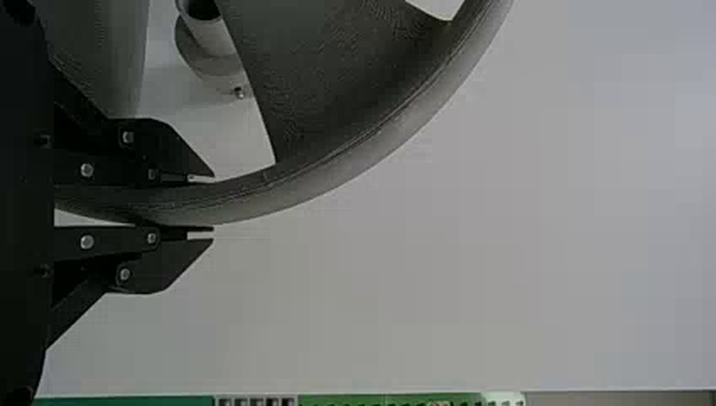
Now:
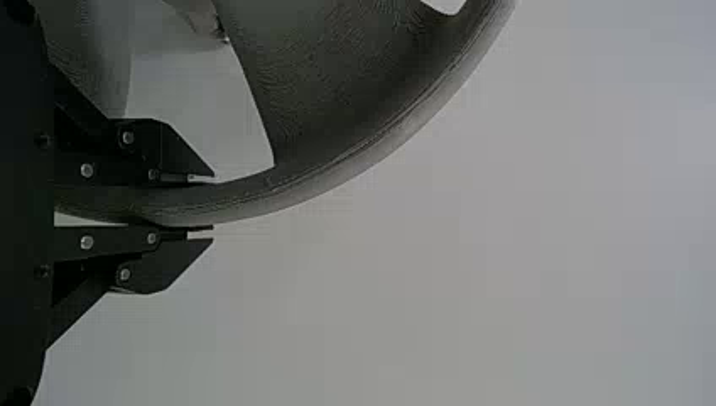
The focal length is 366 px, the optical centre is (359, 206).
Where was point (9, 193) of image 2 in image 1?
on the gripper
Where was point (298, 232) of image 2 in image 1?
[293, 221]
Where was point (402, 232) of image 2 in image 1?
[367, 218]
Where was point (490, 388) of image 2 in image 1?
[435, 325]
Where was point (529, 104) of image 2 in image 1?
[455, 122]
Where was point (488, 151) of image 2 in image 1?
[427, 157]
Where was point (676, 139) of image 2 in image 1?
[565, 142]
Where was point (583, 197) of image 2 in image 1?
[498, 186]
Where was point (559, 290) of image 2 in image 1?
[483, 254]
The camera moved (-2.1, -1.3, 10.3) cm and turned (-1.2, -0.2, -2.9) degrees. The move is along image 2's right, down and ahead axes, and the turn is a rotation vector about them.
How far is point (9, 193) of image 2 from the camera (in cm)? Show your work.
Match in image 1: it moves with the camera, so can't triangulate
Depth ≈ 6.6 cm
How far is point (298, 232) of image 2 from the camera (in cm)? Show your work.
Match in image 1: (293, 221)
Lens distortion: small
Corrected for the turn = (293, 221) rotated by (1.2, 0.2, 2.9) degrees = (294, 210)
Parallax in y = 210 - 232 = -22 px
Pixels from centre = 210 - 206 = 4 px
Depth = (focal length × move down - pixels from centre × move ahead) / parallax = (366 × (-1.3) - 4 × 10.3) / (-22) = (-475.8 - 41.2) / (-22) = -517 / (-22) = 23.5 cm
